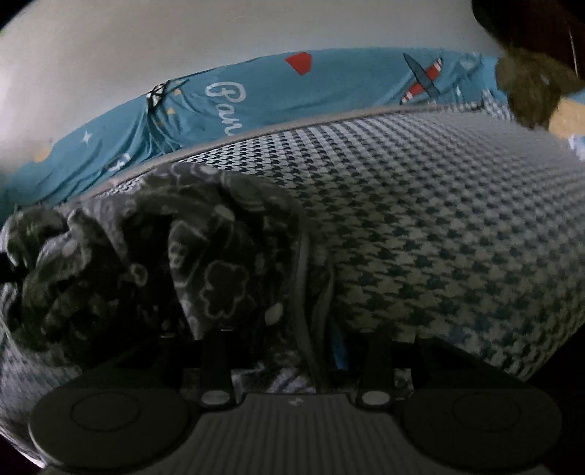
Q: Give me the range from the camera to point column 413, row 424. (in centimetres)
A: 4.5 cm
Q: Guess how far point column 301, row 87 is from the lens. (in centimetres)
A: 50.3 cm
Q: Say the depth of point column 458, row 84. (in centimetres)
A: 50.1 cm
Q: Quick one: depth of point column 136, row 70 in centimetres?
A: 48.0 cm
Q: How far are point column 413, row 424 and point column 301, row 87 from each other in centimetres?
A: 60.5 cm
Q: How far is point column 441, row 68 from me, looking through this camera in centimetres?
A: 49.1 cm
Q: Taking depth into account, what's the distance between point column 458, row 84 and point column 495, row 88 in centimetres?
A: 10.8 cm
Q: Can you tell how far point column 166, row 91 is from the camera in centimetres?
A: 47.4 cm
